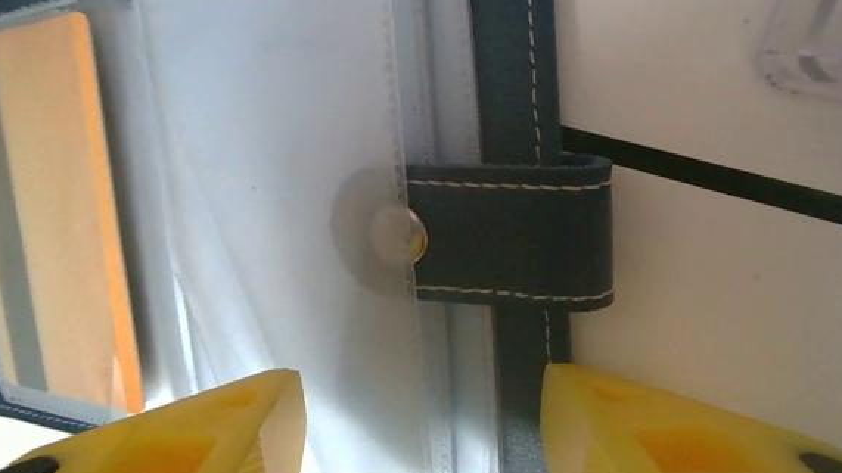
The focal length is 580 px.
If the image were rotated by four quarter turns, would the orange-beige card @ x=64, y=192 sit on the left or right?
Left.
If this picture were projected onto a screen, which side would the orange-beige card @ x=64, y=192 be on for the audience in front: right or left?
Left.
